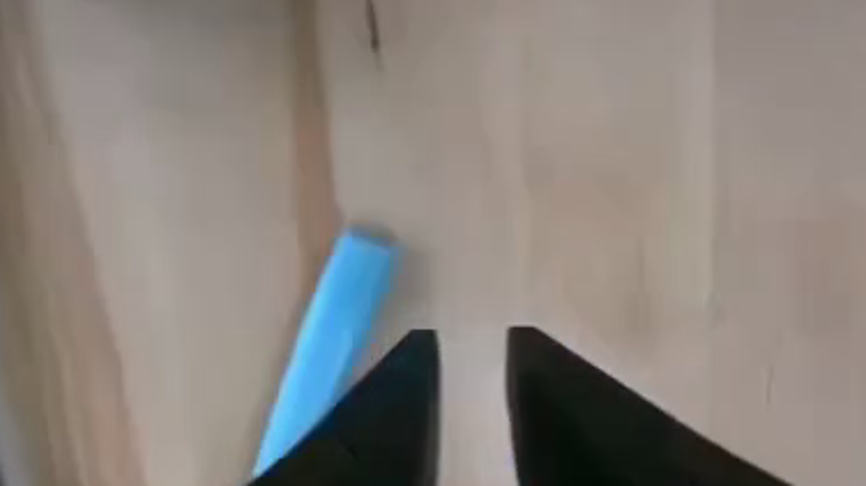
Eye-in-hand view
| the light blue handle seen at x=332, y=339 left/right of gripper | left |
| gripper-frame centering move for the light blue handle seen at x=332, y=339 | 2.9 cm to the left, 2.8 cm down |
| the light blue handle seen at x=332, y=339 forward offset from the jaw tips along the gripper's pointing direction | 6.1 cm |
